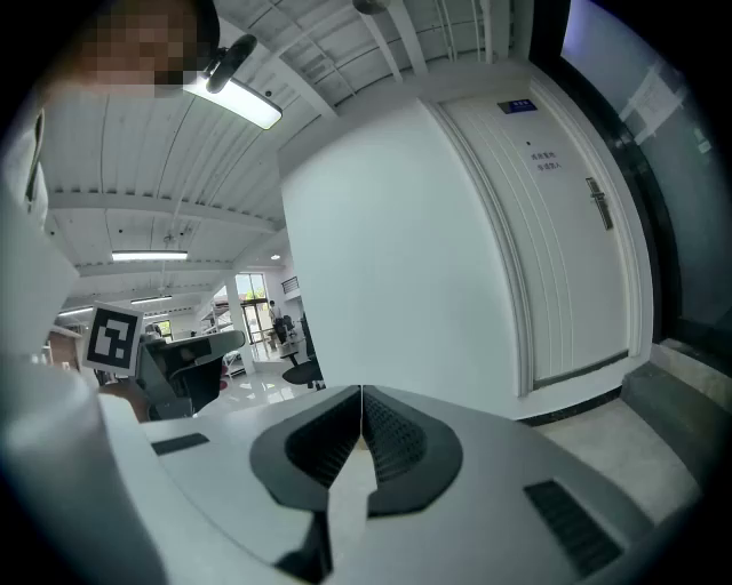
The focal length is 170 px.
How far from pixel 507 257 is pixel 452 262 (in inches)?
12.79

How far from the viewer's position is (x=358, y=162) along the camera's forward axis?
116.7 cm

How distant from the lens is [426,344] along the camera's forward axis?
1.044 m

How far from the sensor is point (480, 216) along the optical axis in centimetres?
85.3

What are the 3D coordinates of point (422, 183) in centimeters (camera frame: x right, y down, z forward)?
(37.2, -71.9, 97.9)

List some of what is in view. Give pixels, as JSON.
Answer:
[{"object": "pale door", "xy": [550, 251]}]

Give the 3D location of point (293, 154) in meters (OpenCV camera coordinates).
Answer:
(-0.771, -1.497, 1.481)

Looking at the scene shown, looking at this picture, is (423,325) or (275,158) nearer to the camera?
(423,325)

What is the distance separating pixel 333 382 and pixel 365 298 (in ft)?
2.716

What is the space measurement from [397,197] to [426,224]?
280 mm

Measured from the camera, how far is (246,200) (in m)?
2.247

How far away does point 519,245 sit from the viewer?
796 millimetres

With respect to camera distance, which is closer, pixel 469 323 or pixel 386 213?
pixel 469 323

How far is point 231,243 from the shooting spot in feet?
10.718

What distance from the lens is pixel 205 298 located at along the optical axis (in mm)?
4953

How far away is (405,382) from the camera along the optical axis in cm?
112.2

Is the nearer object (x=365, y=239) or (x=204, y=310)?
(x=365, y=239)

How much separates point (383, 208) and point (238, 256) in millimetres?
4431
